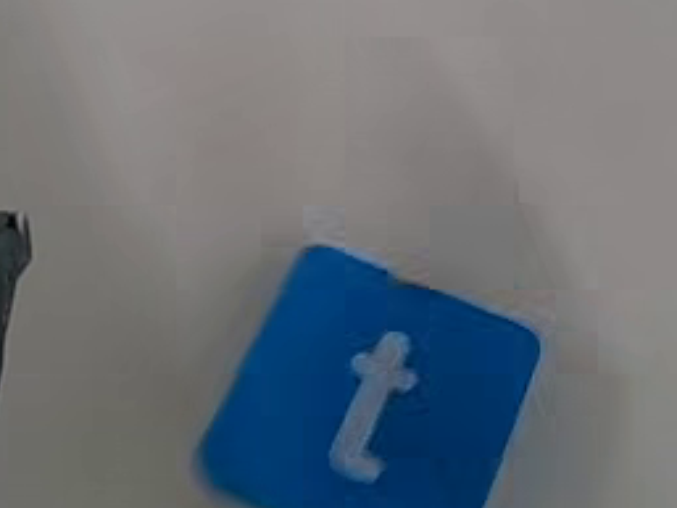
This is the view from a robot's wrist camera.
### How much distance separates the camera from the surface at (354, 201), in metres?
The depth is 0.15 metres.

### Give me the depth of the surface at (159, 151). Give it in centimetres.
15 centimetres, roughly.

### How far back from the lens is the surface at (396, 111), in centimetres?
Estimated at 15 centimetres.

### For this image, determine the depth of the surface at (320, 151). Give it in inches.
The surface at (320, 151) sits about 6 inches away.

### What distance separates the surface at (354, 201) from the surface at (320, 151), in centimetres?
Looks like 1 centimetre.

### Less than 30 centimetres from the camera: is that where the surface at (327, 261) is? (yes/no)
yes

